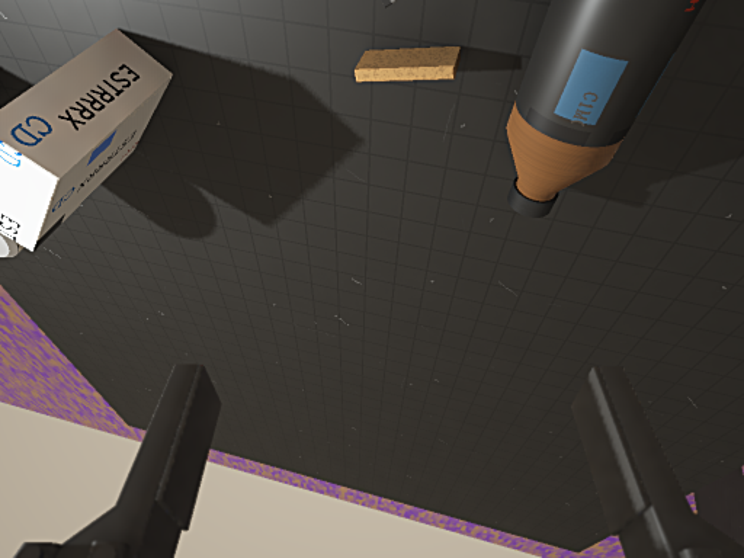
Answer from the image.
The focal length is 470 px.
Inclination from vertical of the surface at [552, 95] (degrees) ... 55
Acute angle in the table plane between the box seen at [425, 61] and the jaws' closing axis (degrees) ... 8
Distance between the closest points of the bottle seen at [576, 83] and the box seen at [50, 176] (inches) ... 10
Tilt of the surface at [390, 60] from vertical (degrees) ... 0
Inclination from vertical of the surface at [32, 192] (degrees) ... 90
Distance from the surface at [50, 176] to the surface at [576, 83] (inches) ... 11
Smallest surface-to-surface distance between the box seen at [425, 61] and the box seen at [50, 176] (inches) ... 6
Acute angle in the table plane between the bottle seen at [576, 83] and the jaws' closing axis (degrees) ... 84
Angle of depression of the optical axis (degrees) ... 39
